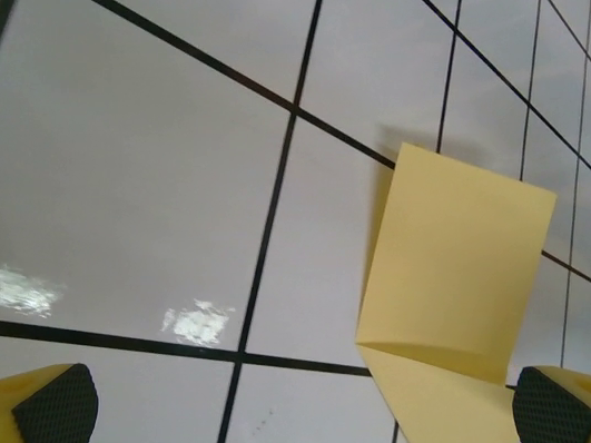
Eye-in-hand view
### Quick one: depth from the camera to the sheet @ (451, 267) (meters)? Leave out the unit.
0.216

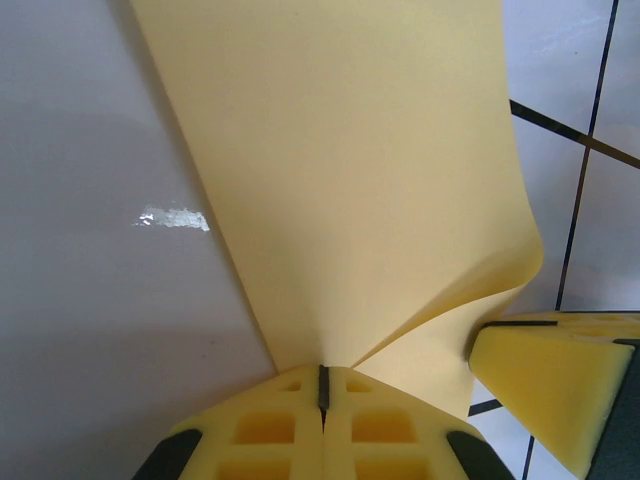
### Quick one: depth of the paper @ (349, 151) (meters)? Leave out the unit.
0.090

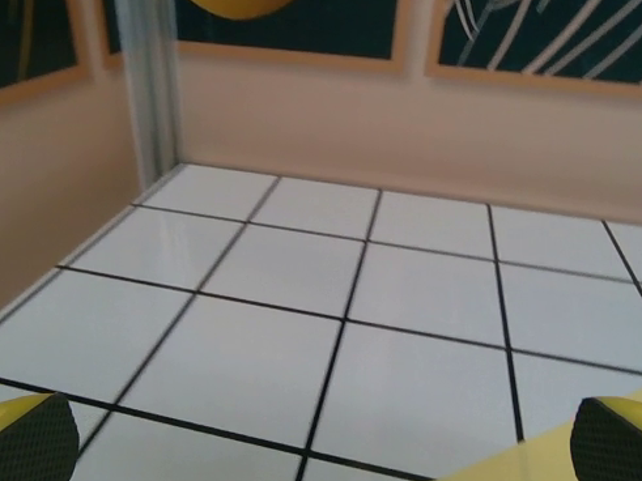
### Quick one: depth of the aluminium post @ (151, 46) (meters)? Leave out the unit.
0.485

